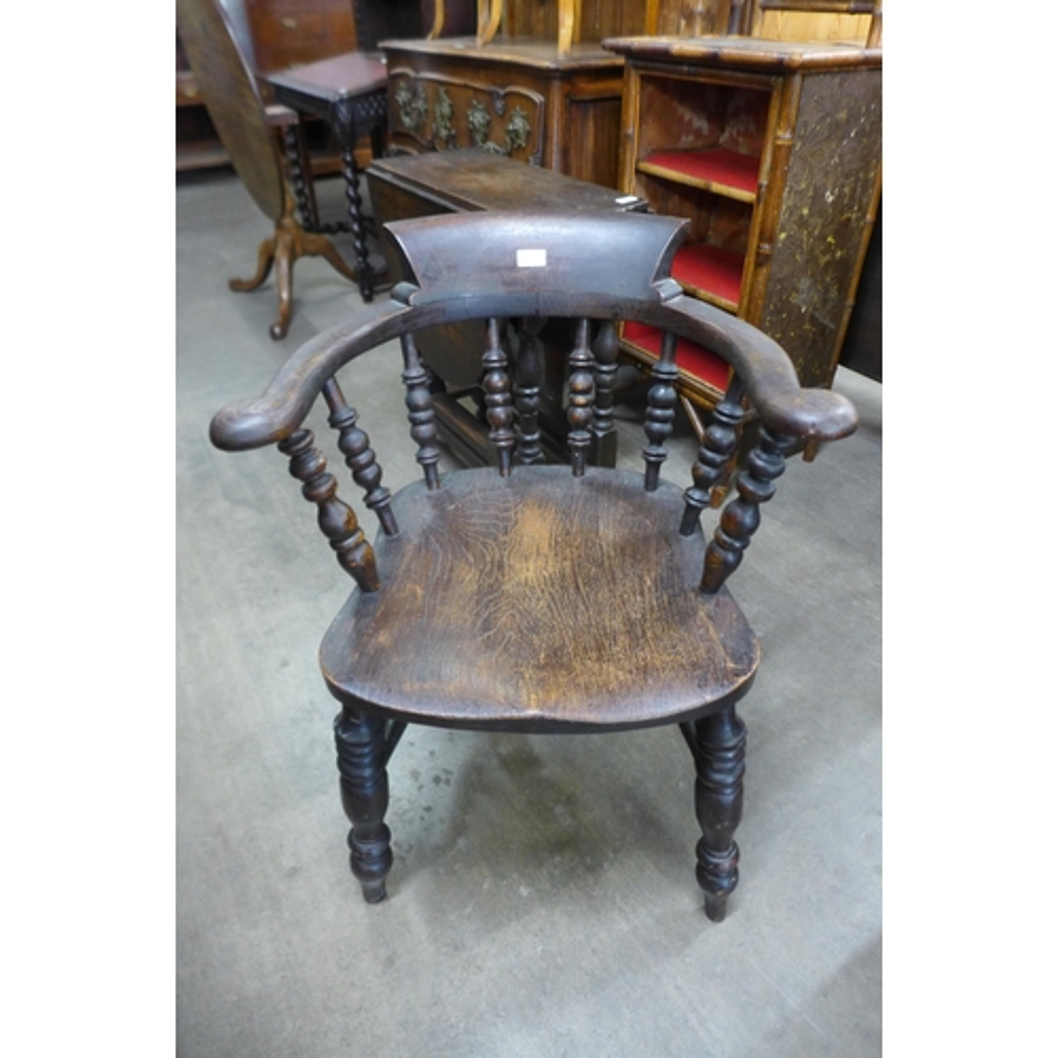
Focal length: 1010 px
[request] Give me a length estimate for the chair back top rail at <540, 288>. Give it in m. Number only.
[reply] 0.647
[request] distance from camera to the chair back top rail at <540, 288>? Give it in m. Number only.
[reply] 1.069
